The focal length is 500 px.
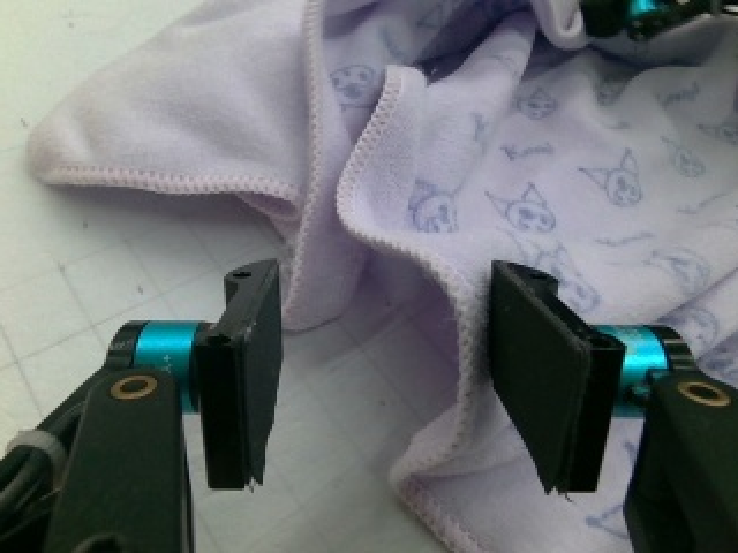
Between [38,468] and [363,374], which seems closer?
[38,468]

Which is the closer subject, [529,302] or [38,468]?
[38,468]

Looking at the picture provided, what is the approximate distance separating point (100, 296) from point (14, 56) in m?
0.130

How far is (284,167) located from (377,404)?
72mm

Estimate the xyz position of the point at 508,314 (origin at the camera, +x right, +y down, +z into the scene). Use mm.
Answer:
(25, 7, 93)

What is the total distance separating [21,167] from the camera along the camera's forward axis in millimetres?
162

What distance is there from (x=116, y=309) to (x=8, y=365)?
29 mm

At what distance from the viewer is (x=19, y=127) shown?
172 millimetres

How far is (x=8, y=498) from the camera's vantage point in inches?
2.16

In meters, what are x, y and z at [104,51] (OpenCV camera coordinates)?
(-0.115, -0.098, 0.210)

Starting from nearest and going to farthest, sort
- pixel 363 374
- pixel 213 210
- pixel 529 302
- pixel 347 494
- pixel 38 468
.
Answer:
pixel 38 468
pixel 529 302
pixel 347 494
pixel 363 374
pixel 213 210

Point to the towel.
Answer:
(589, 162)

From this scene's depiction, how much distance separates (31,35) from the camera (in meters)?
0.205

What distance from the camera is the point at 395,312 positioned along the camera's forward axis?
16.0 cm

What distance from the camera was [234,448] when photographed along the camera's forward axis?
0.073m

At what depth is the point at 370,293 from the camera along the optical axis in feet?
0.533

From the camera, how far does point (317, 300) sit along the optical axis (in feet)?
0.433

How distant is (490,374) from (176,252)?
0.343 feet
